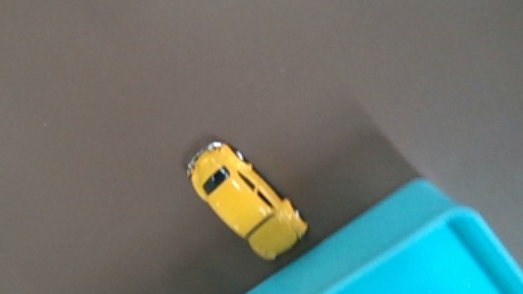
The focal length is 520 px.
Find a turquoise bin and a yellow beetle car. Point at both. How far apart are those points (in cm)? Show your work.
Turquoise bin: at (414, 289), depth ≈ 44.5 cm
Yellow beetle car: at (226, 181), depth ≈ 40.6 cm
Gap in the image plane ≈ 18.8 cm
Depth gap = 44.5 - 40.6 = 3.9 cm
Straight-line distance = √(gap in the image plane² + depth gap²) = √(18.8² + 3.9²) = 19.2 cm
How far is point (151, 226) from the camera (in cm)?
45.8
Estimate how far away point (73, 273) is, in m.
0.48
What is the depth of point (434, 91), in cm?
39.7
